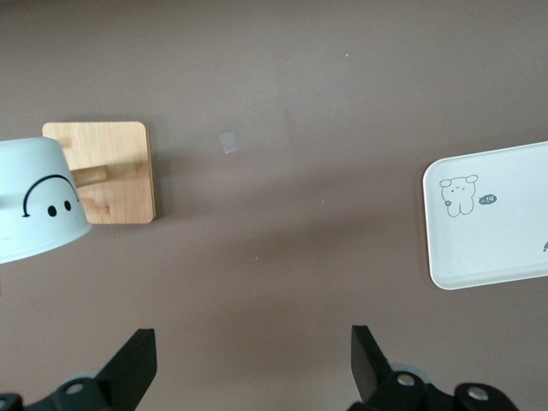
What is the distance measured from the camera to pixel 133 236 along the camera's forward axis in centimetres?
54.7

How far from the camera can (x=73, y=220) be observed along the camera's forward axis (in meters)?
0.274

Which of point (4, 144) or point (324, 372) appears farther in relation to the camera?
point (324, 372)

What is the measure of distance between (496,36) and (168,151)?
511 millimetres

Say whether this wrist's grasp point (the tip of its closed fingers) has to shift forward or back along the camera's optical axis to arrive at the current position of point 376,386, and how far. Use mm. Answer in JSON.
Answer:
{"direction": "back", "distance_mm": 51}

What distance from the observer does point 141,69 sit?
0.491m

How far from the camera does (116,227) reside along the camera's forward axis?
0.544 m

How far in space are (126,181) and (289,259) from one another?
288 mm

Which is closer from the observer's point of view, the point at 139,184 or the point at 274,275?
the point at 139,184

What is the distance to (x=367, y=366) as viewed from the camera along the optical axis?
0.395 feet

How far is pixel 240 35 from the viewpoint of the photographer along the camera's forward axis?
47.9 cm

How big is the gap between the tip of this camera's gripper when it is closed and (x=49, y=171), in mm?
221

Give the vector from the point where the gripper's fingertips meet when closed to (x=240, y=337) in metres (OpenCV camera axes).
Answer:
(-0.054, 0.164, 0.418)

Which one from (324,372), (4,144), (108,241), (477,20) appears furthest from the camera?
(324,372)

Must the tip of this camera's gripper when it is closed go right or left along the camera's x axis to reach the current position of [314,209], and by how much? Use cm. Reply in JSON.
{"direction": "right", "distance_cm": 7.1}

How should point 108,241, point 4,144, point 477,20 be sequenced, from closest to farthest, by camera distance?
point 4,144 → point 477,20 → point 108,241

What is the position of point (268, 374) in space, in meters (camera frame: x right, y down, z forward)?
(-0.015, 0.299, 0.597)

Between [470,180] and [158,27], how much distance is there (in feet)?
1.718

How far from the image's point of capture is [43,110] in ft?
1.661

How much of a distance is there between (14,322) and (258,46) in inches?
24.74

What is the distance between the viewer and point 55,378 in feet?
1.992

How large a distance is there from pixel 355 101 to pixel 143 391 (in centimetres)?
46.5

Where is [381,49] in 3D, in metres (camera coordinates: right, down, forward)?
(0.152, -0.233, 0.479)

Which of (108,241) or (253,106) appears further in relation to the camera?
(108,241)

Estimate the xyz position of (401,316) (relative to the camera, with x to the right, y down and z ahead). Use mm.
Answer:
(214, 184, 567)

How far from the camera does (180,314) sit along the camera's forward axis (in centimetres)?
57.5

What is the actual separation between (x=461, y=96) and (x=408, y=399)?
1.682 feet
